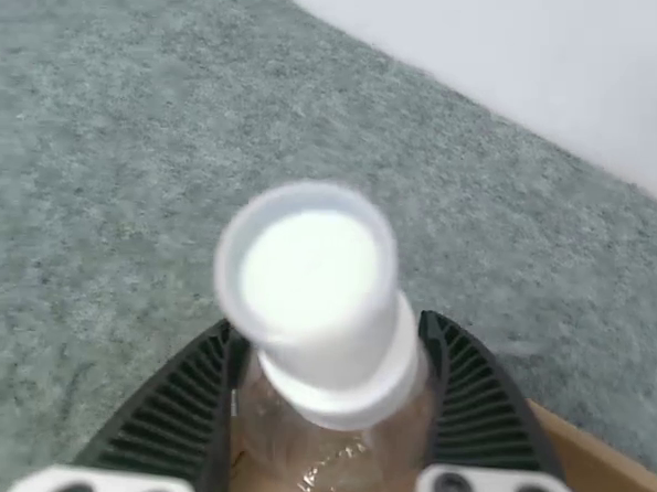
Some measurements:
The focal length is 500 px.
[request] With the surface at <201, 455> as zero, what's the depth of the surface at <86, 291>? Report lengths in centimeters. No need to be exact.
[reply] The distance from the camera to the surface at <86, 291> exceeds that to the surface at <201, 455> by 11 cm.
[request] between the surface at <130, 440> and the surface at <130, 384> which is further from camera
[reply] As for the surface at <130, 440> and the surface at <130, 384>, the farther away is the surface at <130, 384>.
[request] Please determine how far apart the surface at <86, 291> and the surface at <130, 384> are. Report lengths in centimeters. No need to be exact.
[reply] The Euclidean distance from the surface at <86, 291> to the surface at <130, 384> measures 4 cm.
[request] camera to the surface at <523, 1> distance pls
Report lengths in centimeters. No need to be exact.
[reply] The surface at <523, 1> is at a depth of 24 cm.
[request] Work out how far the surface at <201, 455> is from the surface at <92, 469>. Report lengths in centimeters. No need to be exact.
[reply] The real-world distance between the surface at <201, 455> and the surface at <92, 469> is approximately 2 cm.
